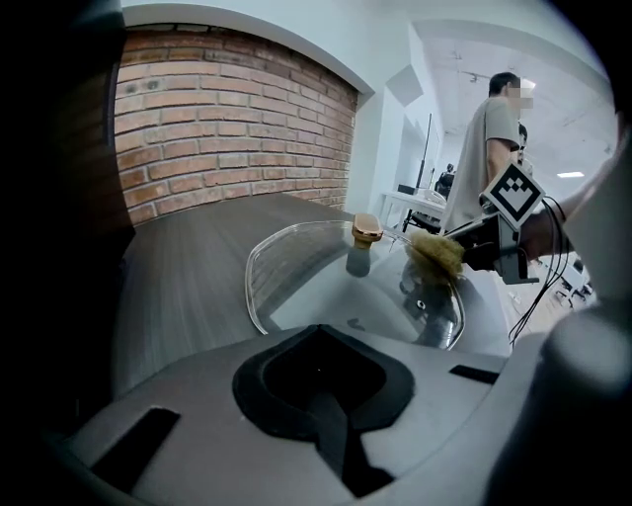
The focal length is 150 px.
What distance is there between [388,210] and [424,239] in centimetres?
102.0

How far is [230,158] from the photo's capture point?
46.3cm

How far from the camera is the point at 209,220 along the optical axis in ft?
1.114

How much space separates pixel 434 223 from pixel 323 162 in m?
1.526

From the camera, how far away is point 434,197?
1166 millimetres

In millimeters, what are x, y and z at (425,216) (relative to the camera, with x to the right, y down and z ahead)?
(1366, -429, 1638)

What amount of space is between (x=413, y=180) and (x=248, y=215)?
2.000 meters

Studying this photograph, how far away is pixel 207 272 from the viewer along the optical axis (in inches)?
7.18

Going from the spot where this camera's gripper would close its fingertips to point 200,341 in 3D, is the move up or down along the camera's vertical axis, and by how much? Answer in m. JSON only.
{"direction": "down", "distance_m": 0.031}

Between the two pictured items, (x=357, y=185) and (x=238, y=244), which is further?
(x=357, y=185)

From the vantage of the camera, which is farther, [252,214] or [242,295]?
[252,214]

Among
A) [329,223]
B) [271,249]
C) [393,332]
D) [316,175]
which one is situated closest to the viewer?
[393,332]

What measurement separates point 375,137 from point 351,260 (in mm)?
980

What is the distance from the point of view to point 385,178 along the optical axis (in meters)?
1.019

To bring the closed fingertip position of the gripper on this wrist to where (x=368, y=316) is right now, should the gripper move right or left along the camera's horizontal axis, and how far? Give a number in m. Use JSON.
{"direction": "right", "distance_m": 0.044}

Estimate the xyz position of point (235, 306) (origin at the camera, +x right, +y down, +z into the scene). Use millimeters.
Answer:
(-89, 61, 143)

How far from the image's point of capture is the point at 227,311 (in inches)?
5.37

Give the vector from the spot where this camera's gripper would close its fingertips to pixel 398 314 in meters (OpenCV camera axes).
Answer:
(0.079, 0.016, 0.032)

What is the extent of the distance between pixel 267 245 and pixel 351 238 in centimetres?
16.0

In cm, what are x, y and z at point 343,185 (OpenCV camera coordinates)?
(18.4, -47.5, 102.4)

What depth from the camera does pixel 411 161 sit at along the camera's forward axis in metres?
1.425

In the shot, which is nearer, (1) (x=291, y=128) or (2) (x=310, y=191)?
(1) (x=291, y=128)

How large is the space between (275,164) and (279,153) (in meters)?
0.056

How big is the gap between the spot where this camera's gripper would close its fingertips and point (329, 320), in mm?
33

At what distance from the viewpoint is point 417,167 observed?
155.6cm

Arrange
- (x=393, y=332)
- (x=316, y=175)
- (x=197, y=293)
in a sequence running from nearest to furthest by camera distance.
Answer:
(x=393, y=332)
(x=197, y=293)
(x=316, y=175)

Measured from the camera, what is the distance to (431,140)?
1.318 m
